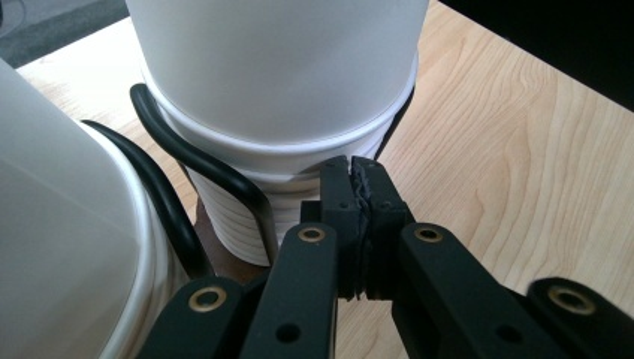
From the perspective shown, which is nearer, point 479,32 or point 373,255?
point 373,255

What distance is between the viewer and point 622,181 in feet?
0.930

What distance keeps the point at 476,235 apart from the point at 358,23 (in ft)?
0.700

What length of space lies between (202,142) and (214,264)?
0.116 m

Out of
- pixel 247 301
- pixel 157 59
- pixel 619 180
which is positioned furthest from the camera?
pixel 619 180

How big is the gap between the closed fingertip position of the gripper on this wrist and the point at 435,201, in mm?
162

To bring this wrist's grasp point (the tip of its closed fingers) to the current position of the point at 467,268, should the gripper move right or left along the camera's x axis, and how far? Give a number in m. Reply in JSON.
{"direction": "right", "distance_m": 0.017}

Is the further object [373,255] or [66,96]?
[66,96]

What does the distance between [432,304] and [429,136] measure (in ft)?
0.812

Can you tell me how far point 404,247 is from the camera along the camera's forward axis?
0.228 ft

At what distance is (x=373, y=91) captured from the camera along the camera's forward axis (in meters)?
0.099

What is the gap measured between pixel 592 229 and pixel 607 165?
0.077 m

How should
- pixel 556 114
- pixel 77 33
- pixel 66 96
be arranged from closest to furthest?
pixel 66 96
pixel 556 114
pixel 77 33

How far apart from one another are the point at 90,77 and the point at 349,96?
0.271 meters

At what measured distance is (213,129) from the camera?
0.100 meters

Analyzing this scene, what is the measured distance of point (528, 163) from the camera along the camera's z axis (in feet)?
0.923

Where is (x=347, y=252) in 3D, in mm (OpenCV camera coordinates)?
(8, 18, 80)

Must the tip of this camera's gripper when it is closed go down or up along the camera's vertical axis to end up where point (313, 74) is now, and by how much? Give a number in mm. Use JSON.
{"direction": "up", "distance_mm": 34}

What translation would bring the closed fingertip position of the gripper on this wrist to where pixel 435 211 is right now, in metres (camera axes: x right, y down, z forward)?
(0.081, 0.019, 0.134)

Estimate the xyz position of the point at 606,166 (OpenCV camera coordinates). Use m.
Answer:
(0.263, -0.011, 0.290)

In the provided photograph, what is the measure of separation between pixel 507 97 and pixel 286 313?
348 millimetres

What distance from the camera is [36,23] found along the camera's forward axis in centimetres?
113.6

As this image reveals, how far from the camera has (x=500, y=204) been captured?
0.843 feet

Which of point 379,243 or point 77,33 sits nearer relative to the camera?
point 379,243

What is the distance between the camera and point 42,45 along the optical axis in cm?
109.5

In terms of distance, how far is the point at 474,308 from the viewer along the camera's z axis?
0.165ft

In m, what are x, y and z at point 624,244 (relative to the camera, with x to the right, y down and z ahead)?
(0.242, 0.052, 0.252)
